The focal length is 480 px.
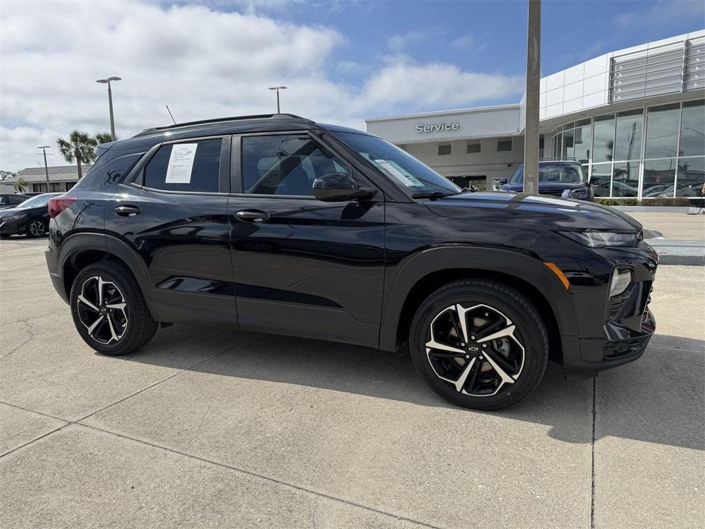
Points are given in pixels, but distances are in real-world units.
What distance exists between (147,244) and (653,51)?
23030mm

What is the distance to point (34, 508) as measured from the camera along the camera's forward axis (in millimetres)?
2117

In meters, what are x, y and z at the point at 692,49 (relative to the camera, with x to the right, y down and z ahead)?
(13.20, -8.36, 18.70)

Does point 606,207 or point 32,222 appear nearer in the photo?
point 606,207

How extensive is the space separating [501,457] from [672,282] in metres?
5.16

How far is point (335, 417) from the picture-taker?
2.89 metres

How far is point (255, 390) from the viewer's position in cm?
328

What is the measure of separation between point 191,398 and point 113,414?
0.47 m

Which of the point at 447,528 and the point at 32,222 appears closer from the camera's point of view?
the point at 447,528

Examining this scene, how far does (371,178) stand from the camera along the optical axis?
3072mm

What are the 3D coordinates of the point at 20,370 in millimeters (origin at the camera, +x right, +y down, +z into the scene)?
(-2574, 826, 3738)

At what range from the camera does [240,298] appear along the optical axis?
343cm

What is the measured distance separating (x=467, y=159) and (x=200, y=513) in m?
37.7

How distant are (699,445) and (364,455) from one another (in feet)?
5.67

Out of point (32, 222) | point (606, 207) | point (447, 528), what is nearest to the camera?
point (447, 528)

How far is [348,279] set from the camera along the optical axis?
3.07 meters

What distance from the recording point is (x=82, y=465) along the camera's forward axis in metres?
2.43

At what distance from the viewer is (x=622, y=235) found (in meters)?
2.67

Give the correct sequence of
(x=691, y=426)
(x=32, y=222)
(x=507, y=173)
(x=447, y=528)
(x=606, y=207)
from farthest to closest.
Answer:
(x=507, y=173), (x=32, y=222), (x=606, y=207), (x=691, y=426), (x=447, y=528)

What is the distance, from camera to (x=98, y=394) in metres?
3.27

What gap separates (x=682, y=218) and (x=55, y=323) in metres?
17.9

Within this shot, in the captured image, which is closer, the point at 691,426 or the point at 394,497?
the point at 394,497

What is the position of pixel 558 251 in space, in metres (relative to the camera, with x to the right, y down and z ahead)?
(1.11, -0.07, 2.60)
